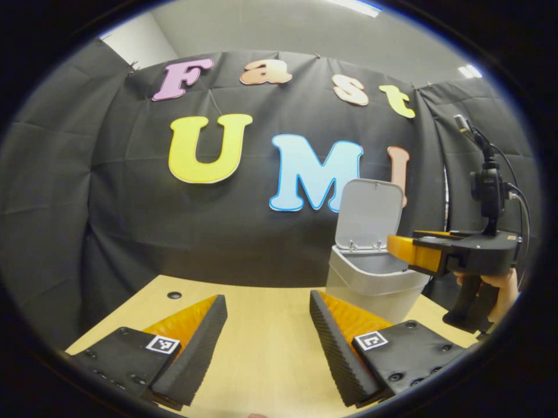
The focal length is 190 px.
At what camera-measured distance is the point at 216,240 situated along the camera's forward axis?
691 millimetres

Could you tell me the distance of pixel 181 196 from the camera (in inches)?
26.29

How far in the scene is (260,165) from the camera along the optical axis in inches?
27.57

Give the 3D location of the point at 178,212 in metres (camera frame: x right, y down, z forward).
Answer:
(-0.403, 0.015, 0.669)

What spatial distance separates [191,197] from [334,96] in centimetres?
84.9

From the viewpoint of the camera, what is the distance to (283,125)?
705mm

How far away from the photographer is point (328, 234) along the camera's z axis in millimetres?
739

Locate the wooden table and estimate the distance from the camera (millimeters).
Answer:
[265, 325], 471 millimeters

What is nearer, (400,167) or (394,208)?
(394,208)

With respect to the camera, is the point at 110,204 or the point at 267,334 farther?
the point at 110,204

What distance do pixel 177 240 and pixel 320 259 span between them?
60.4 cm

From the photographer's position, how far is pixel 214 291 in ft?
2.109

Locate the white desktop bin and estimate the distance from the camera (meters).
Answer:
(378, 284), 0.282 meters

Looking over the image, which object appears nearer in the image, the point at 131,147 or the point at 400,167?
the point at 131,147

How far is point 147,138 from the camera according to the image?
0.636m

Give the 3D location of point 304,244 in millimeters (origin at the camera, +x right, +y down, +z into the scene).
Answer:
(105, 159, 730)

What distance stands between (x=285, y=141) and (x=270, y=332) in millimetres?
770

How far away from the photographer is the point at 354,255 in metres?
0.464

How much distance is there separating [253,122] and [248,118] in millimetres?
27
